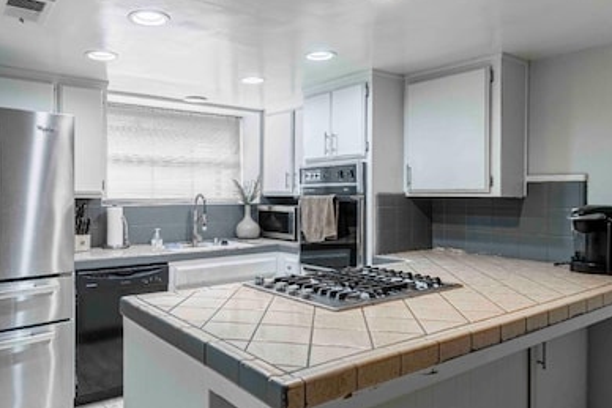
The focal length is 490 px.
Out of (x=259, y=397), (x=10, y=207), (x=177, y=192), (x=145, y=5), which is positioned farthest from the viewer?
(x=177, y=192)

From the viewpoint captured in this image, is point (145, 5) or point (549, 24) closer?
point (145, 5)

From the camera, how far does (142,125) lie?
391 cm

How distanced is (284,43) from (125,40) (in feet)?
2.64

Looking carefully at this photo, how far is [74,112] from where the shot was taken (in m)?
3.03

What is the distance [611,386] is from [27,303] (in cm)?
310

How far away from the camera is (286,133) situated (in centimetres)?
421

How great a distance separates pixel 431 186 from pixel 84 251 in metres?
2.34

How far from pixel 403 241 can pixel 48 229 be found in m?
2.22

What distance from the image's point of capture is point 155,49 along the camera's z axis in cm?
250

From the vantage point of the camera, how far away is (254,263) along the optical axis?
3.78m

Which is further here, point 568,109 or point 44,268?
point 568,109

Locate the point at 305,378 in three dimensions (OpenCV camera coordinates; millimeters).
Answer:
(-7, 381, 1073)

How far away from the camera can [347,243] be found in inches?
128

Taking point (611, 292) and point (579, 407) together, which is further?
point (579, 407)

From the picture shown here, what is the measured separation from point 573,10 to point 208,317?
77.6 inches

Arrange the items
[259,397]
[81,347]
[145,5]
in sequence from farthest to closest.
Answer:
[81,347] → [145,5] → [259,397]

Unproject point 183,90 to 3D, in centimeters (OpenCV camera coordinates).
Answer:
(-93, -86, 358)

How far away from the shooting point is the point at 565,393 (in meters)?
2.68

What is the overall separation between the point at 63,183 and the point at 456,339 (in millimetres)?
2104

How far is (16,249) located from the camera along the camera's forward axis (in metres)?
2.33

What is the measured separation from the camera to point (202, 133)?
430 centimetres

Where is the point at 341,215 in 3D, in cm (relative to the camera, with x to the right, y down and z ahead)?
(22, 7, 330)
